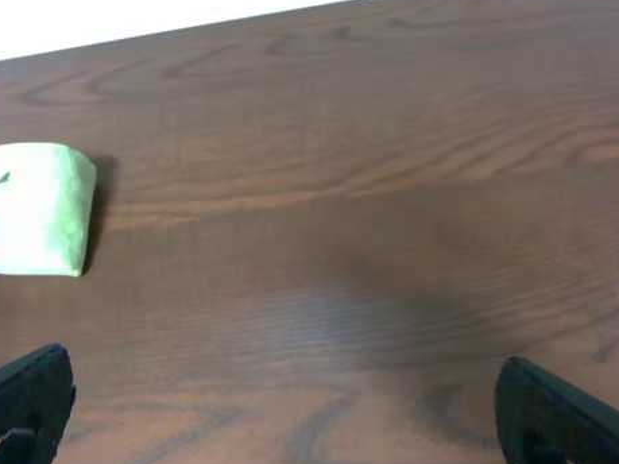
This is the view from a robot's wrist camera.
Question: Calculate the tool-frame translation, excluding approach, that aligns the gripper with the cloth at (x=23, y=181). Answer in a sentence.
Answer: It's 24.0 centimetres left and 5.8 centimetres down.

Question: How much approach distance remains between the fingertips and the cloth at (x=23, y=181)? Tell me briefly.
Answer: Approx. 30.8 centimetres.

